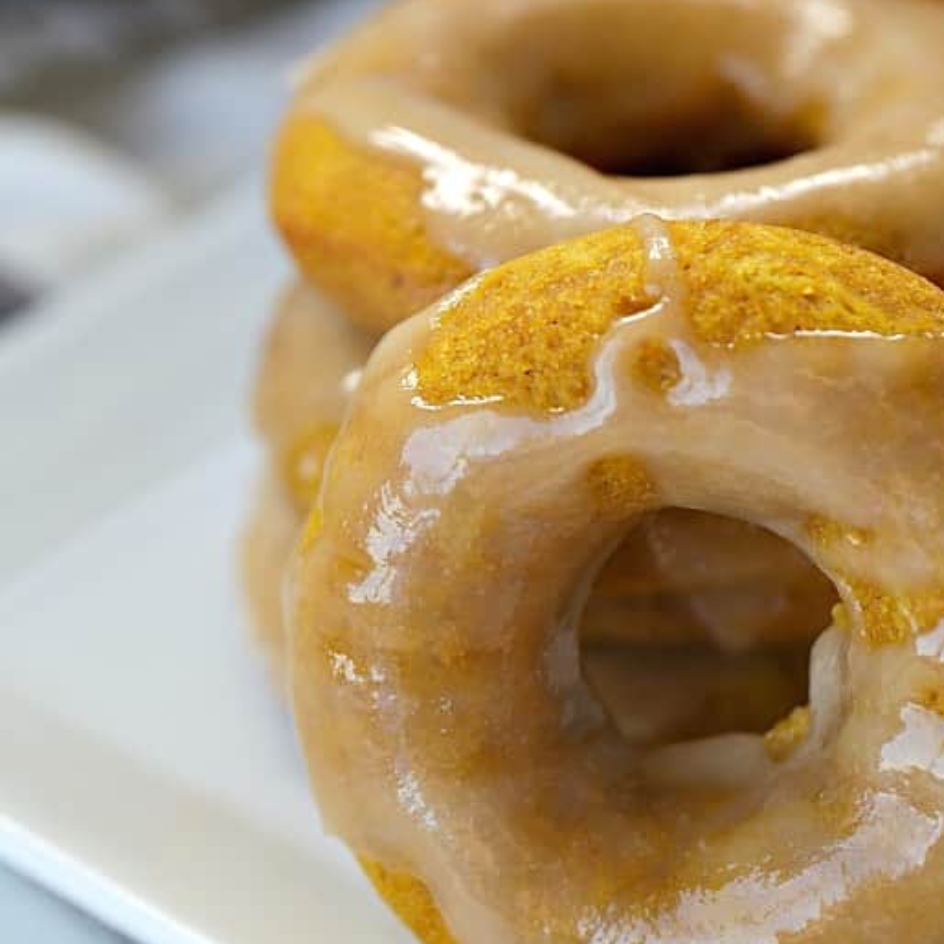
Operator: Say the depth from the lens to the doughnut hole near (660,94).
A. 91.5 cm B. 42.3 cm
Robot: B
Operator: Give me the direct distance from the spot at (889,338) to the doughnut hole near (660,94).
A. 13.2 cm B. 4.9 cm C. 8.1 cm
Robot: C
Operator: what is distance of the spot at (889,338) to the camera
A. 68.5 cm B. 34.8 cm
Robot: B
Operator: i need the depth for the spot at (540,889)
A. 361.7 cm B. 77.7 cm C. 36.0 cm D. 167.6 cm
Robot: C
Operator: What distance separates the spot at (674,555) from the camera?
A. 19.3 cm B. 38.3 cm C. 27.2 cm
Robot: B
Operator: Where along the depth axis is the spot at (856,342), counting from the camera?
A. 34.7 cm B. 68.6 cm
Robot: A
